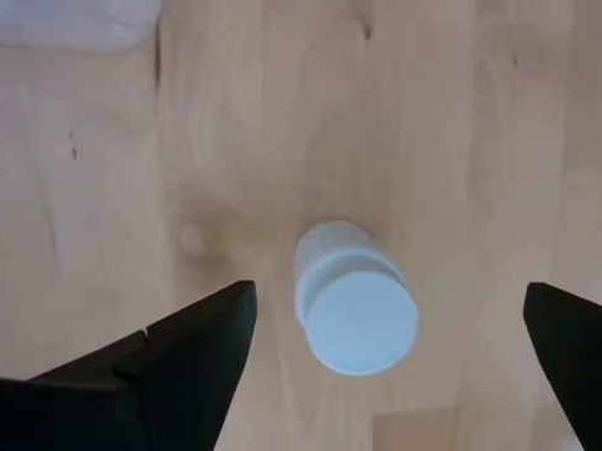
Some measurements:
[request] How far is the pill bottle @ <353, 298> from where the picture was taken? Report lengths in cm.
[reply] Estimated at 13.5 cm.
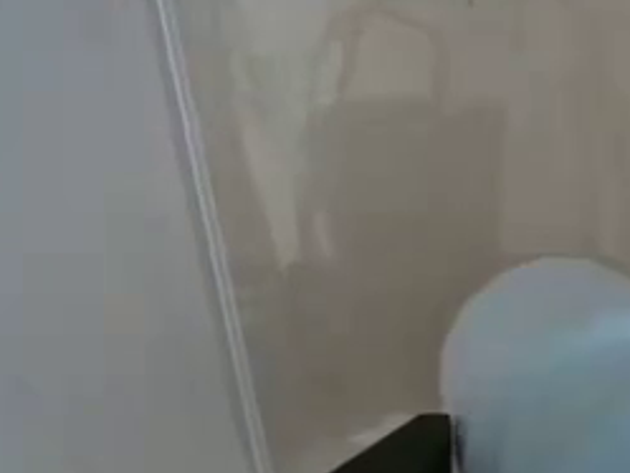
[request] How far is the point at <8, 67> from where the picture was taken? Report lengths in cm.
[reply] Estimated at 15.6 cm.
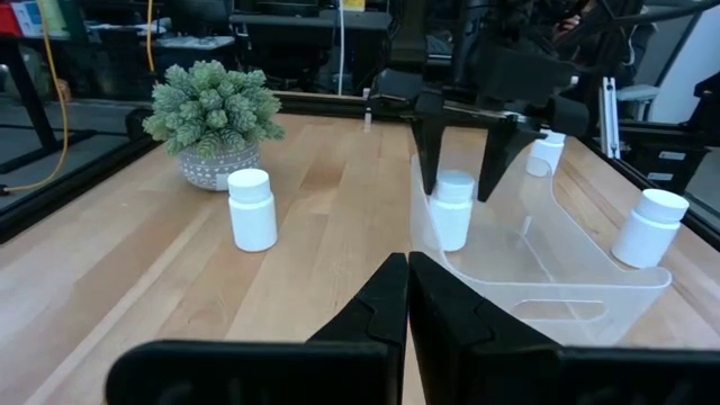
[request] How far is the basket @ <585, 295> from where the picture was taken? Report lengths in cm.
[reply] Estimated at 21.8 cm.
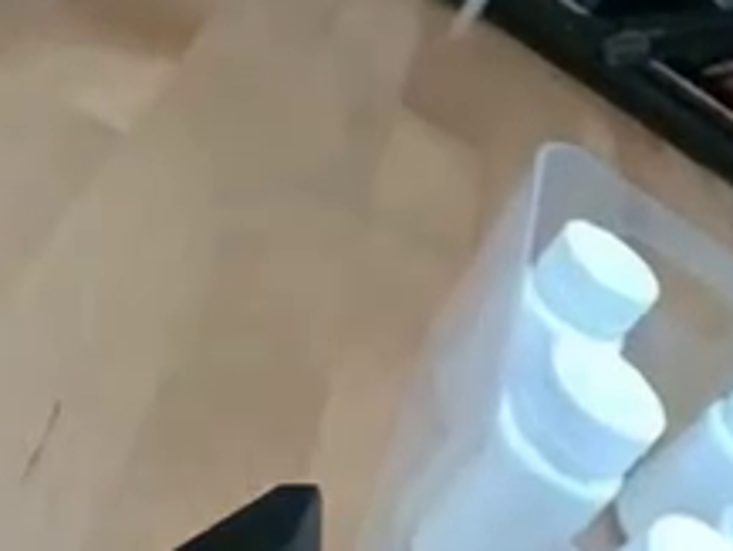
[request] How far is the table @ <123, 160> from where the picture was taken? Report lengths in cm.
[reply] Estimated at 38.0 cm.
